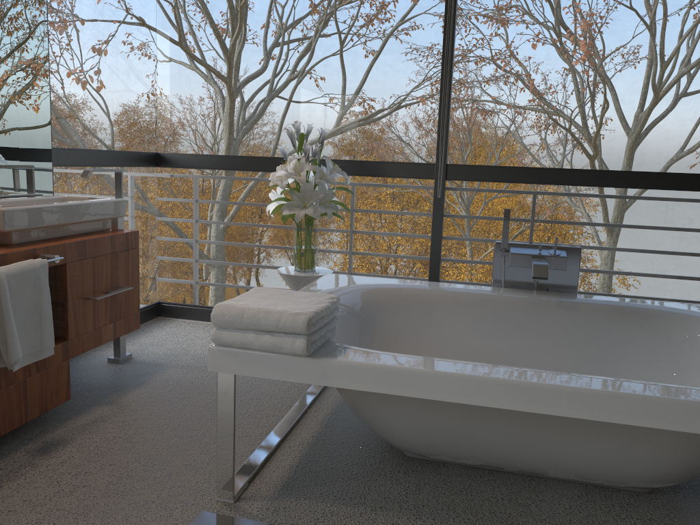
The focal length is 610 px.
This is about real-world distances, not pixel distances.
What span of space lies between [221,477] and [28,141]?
186 centimetres

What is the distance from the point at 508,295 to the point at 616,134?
275 centimetres

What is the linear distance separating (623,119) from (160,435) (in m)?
15.7

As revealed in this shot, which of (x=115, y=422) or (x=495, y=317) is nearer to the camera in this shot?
(x=115, y=422)

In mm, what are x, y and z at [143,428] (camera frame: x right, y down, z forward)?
(-814, 677, 2387)

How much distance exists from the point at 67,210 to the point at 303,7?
400 cm

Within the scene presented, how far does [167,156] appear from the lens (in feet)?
12.7

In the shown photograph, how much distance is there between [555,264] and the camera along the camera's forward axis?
9.25 ft

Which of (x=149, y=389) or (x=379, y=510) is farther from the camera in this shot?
(x=149, y=389)

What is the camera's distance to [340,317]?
2577 millimetres

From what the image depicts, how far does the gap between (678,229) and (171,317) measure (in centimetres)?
501

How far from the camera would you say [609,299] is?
2.72 metres

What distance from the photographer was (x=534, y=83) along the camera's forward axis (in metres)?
4.94

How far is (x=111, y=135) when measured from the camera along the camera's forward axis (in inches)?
572

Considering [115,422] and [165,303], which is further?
[165,303]

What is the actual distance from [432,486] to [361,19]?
15.2 ft

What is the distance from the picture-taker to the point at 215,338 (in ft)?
5.93

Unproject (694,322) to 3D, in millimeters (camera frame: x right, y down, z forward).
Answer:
(1417, 271, 2496)

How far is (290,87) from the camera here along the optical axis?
5.70 metres

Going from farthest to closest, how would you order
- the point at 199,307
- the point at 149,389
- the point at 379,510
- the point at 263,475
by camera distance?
the point at 199,307 > the point at 149,389 > the point at 263,475 > the point at 379,510

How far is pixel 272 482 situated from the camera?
2.03m

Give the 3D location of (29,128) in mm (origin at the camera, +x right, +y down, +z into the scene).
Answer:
(-1474, -590, 2791)

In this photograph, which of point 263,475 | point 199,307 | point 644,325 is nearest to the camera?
point 263,475
